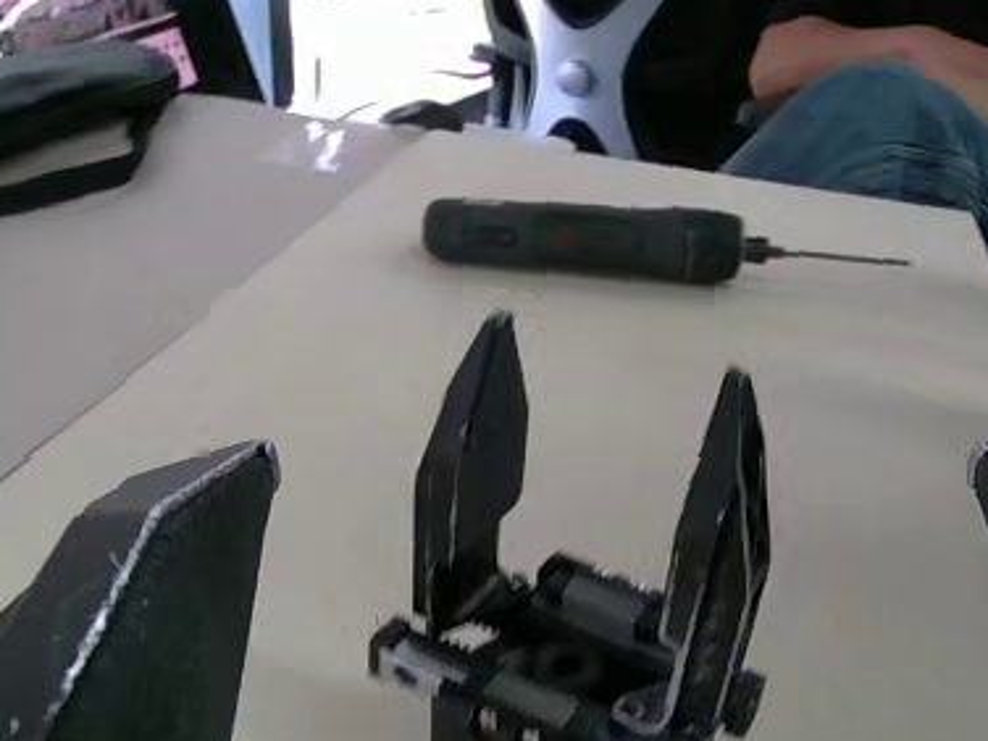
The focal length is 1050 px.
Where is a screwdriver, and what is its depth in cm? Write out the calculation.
Location: (679, 245)
Edge pixels: (423, 223), (911, 264)
Size in the image = sqrt((911 - 423)^2 + (264 - 223)^2) = 490 px
Real size: about 28.5 cm
Distance from the camera = focal length * real size / size in the image = 1050 * 28.5 / 490 = 61.1 cm
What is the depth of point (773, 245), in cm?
62.9
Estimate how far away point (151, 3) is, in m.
1.084
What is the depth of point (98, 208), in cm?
60.9
